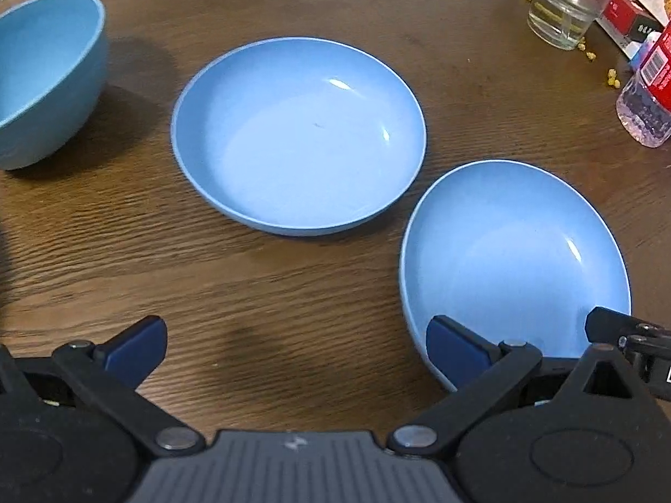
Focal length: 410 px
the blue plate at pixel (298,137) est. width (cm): 14.5
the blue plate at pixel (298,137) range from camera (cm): 25.8
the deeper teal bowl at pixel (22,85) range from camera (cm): 26.7
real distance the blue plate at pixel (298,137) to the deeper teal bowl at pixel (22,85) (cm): 23.5
